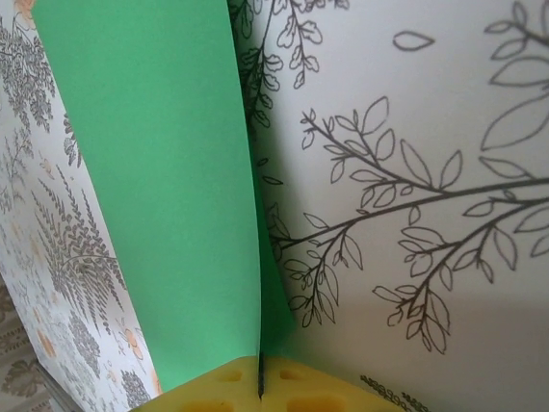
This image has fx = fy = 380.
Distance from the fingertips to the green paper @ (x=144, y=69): 8 cm.
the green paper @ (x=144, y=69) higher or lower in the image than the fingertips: Higher.
